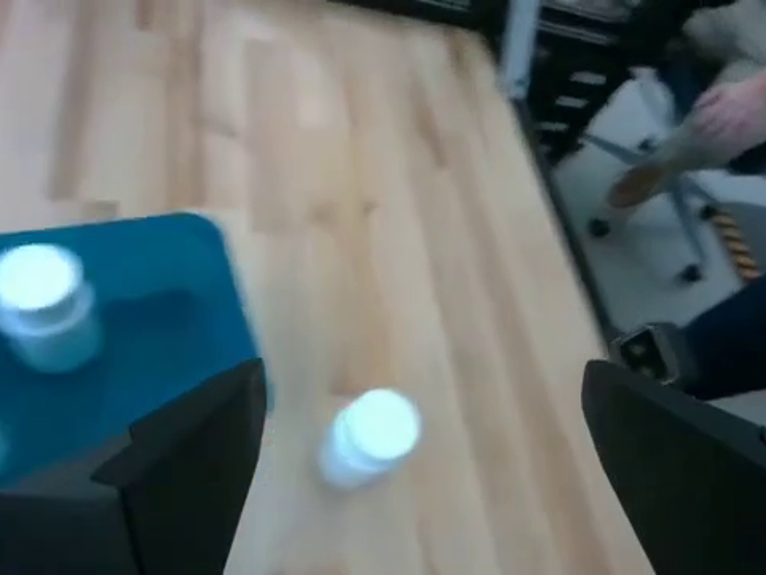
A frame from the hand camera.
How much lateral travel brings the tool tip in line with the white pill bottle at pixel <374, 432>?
That's 1.4 centimetres left.

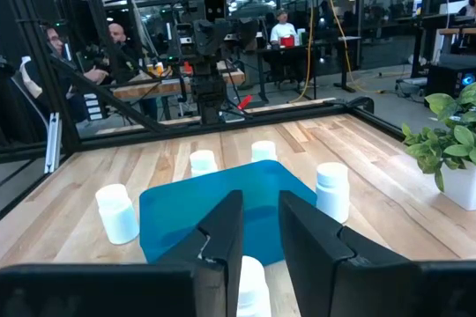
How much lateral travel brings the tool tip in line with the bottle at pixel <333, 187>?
That's 10.1 centimetres right.

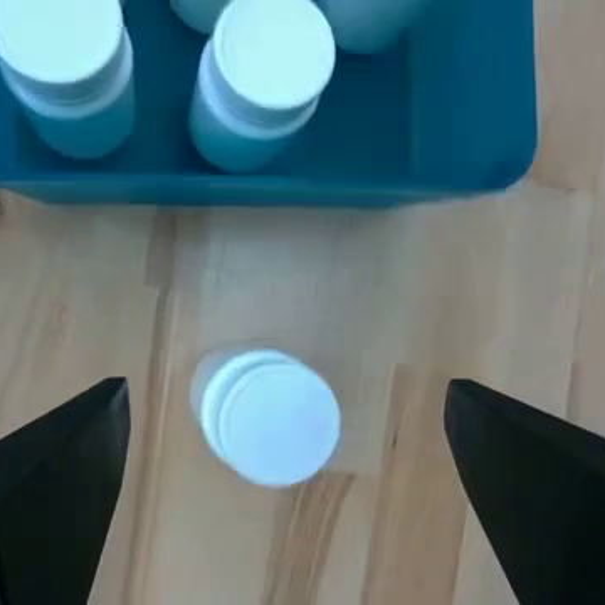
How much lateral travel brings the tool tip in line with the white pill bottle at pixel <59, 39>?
That's 6.4 centimetres left.

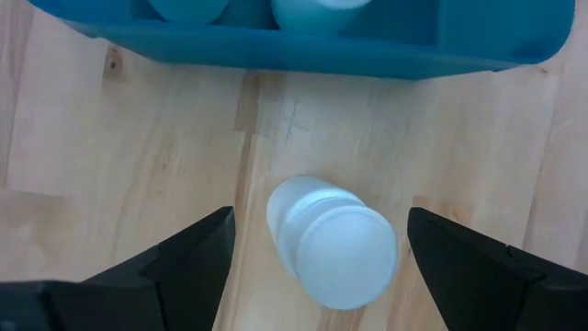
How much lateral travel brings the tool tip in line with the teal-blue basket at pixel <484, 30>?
That's 8.4 centimetres right.

